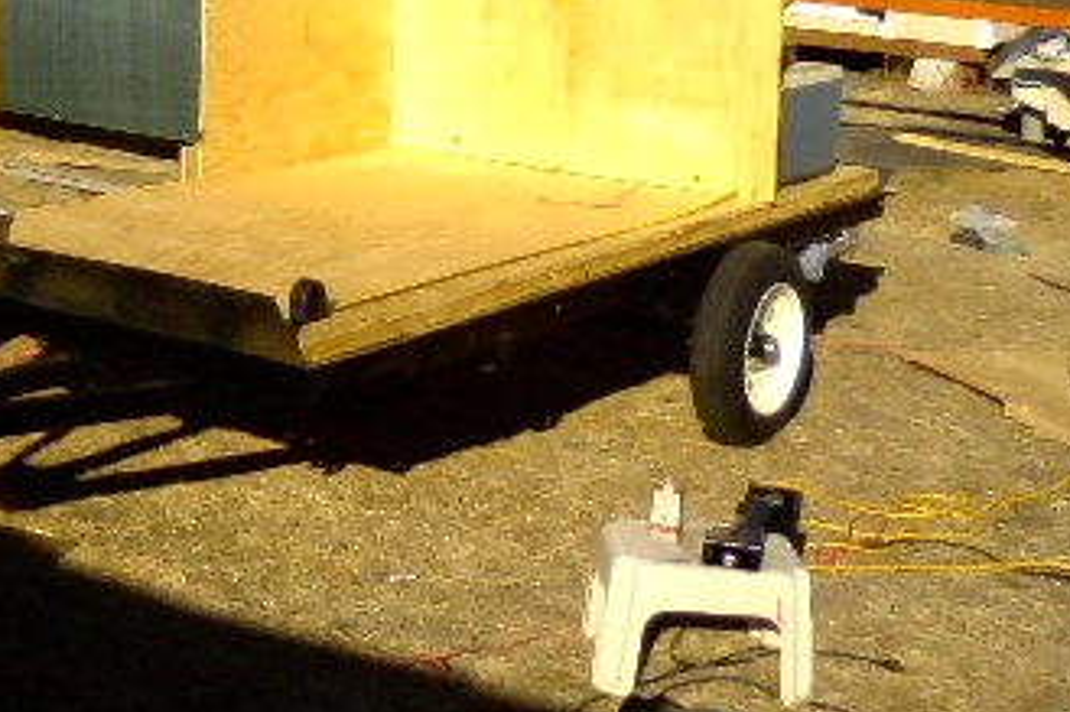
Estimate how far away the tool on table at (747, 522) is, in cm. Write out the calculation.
Edge pixels: (703, 538), (805, 538)
Real size ~ 26.8 cm
Size in the image = 805 - 703 = 102 px
Focal length ~ 2290 px
Depth = focal length * real size / size in the image = 2290 * 26.8 / 102 = 601.7 cm
